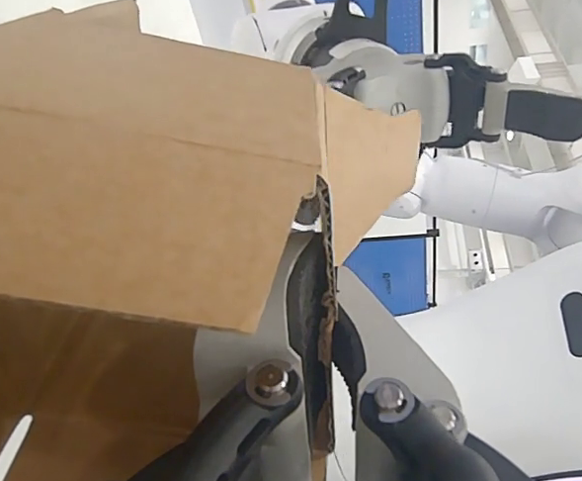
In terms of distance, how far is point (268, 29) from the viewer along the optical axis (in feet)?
1.16

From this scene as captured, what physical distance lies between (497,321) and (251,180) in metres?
0.44

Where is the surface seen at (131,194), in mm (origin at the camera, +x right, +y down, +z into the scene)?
(-27, -8, 83)

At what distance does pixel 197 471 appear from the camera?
7.3cm

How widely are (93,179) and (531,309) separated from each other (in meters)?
0.46

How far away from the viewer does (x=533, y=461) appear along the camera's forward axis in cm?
38.7

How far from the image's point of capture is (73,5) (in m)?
0.45

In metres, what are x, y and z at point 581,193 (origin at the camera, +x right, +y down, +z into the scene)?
(0.335, -0.055, 0.520)

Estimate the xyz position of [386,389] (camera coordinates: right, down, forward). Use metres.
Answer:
(0.018, 0.028, 0.087)

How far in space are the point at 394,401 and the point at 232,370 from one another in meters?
0.03

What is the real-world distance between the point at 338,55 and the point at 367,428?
0.776ft

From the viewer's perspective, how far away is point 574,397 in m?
0.37

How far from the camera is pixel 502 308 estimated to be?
472 millimetres

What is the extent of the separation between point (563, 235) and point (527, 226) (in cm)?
4.4

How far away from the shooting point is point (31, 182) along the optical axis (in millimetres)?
83

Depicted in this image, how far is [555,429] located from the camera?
374 millimetres

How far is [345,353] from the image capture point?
10.6 cm

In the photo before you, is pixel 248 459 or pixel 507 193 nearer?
pixel 248 459
